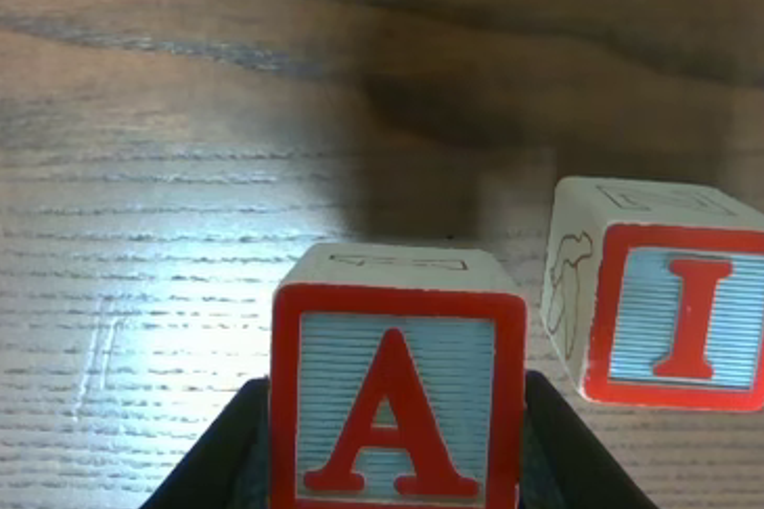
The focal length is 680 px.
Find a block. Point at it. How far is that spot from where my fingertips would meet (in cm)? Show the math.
Where the fingertips would meet: pixel (381, 431), depth ~ 9.5 cm
Block: pixel (396, 405), depth ~ 8.0 cm
Forward = object depth - fingertip depth = 8.0 - 9.5 = -1.5 cm
Right of the fingertips ~ 0.2 cm
Down from the fingertips ~ -0.8 cm
Total distance = sqrt(forward**2 + right**2 + down**2) = sqrt((-1.5)**2 + 0.2**2 + (-0.8)**2) = 1.7 cm
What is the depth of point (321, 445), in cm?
8.0
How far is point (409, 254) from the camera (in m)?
0.102
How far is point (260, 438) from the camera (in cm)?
7.6
